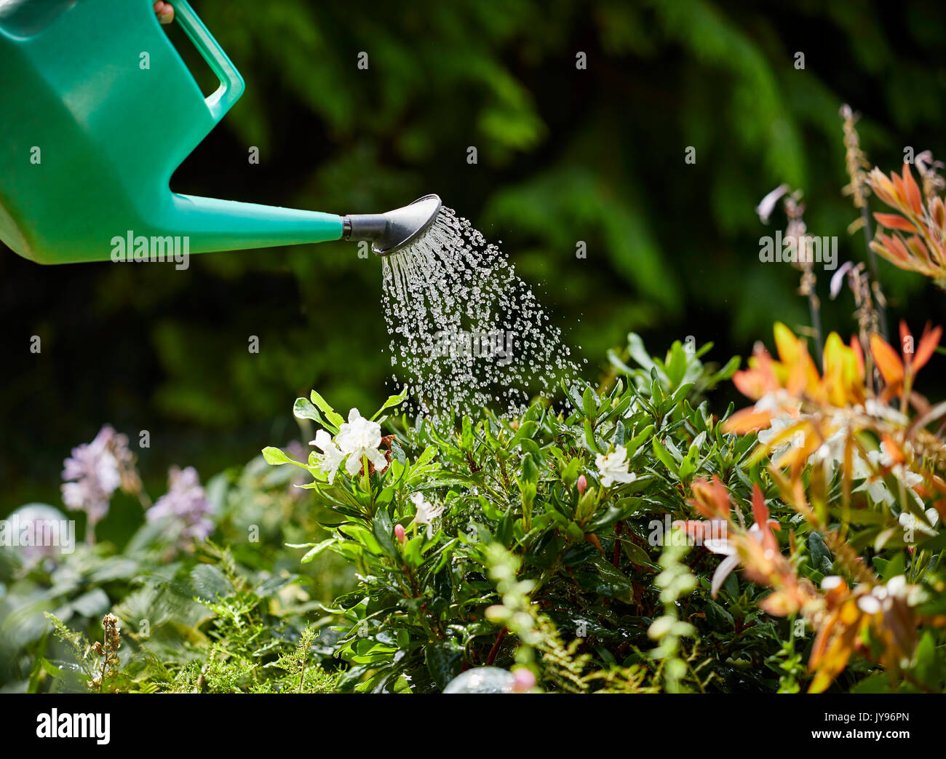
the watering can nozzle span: 0.1 m
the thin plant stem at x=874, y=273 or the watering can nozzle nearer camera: the watering can nozzle
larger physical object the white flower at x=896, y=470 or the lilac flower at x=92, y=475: the lilac flower
